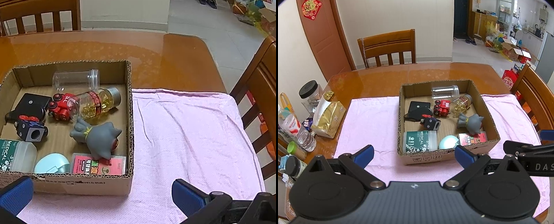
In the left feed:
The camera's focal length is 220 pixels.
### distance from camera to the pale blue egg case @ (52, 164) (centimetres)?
30.4 centimetres.

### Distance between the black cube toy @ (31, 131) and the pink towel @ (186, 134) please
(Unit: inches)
10.9 inches.

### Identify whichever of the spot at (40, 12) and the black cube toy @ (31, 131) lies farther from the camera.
The spot at (40, 12).

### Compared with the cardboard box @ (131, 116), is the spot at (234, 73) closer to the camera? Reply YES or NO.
NO.

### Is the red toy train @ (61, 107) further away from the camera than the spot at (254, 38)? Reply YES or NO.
NO.

